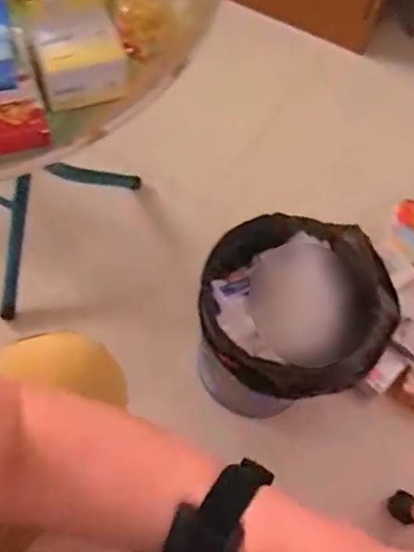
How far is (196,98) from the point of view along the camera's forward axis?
1307 millimetres

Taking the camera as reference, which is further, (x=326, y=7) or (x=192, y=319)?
(x=326, y=7)

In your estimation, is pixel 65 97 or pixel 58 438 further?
pixel 65 97

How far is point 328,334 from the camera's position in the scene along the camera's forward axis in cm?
71.7

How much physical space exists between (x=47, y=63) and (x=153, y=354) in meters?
0.591

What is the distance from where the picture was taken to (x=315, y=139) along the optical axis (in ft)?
5.339

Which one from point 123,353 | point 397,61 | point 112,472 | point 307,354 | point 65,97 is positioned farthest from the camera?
point 397,61

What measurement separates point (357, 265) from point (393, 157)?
99.4 centimetres

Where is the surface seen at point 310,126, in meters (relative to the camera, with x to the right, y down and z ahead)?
(0.272, -0.396, 1.590)

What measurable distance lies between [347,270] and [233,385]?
9.21 inches

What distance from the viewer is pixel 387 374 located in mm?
866

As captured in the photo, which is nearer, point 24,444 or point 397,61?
point 24,444

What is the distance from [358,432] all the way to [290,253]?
34.9cm

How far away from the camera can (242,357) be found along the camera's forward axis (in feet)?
2.393

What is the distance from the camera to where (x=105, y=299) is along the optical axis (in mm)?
963

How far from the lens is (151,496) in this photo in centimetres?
31.2

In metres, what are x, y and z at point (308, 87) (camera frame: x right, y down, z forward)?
(0.248, -0.467, 1.486)

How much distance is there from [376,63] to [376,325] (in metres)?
0.919

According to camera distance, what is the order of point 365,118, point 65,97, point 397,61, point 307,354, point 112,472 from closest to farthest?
1. point 112,472
2. point 65,97
3. point 307,354
4. point 397,61
5. point 365,118

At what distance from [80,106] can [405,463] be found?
73.5 cm

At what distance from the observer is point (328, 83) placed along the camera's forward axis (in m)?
1.474

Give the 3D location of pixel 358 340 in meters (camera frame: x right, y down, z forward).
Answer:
(0.177, 0.076, 0.706)

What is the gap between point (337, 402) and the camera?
94.4 cm
